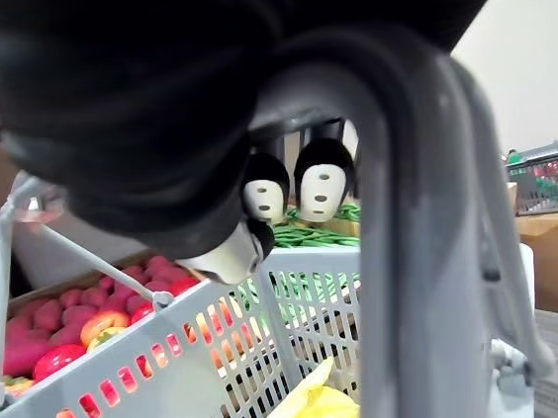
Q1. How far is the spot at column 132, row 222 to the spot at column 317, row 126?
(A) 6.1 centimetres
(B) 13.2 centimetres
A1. (A)

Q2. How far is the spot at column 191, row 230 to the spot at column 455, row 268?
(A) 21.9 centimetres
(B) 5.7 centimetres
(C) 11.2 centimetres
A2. (B)

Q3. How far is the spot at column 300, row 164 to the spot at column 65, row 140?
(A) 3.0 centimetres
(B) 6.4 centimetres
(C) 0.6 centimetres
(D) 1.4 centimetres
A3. (B)

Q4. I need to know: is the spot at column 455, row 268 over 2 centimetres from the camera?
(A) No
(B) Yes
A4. (B)

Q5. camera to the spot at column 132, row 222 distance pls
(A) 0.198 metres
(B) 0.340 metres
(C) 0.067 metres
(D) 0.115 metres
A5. (C)

